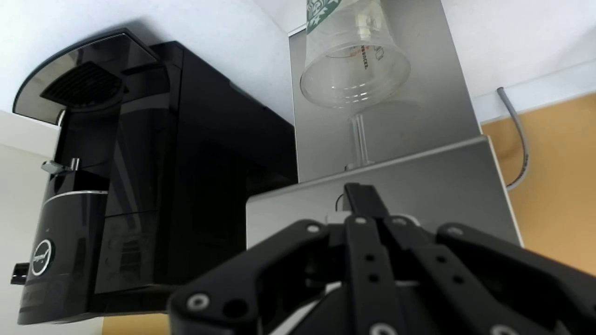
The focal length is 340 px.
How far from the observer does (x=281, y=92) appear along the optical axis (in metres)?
0.580

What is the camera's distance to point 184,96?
441mm

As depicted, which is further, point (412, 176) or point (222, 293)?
point (412, 176)

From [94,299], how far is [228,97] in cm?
31.9

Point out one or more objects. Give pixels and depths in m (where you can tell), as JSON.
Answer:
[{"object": "button", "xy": [338, 203]}, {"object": "black coffee machine", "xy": [223, 186], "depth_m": 0.466}, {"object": "dispenser", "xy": [447, 186], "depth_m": 0.203}]

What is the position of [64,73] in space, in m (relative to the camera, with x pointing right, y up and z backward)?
(-0.310, 0.126, -0.450)

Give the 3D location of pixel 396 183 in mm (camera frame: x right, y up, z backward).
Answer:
(62, -9, -219)

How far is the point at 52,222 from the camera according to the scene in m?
0.400

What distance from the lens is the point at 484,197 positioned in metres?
0.191

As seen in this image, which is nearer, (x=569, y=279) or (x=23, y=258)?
(x=569, y=279)

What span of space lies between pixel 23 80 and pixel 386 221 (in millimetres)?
593

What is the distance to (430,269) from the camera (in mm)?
93

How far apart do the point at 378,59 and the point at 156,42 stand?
0.980 ft

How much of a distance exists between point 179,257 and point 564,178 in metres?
0.586

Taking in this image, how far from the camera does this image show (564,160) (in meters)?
0.553

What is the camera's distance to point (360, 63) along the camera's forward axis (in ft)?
1.167

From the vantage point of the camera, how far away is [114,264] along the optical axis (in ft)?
1.158

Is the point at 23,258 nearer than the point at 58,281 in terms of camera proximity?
No
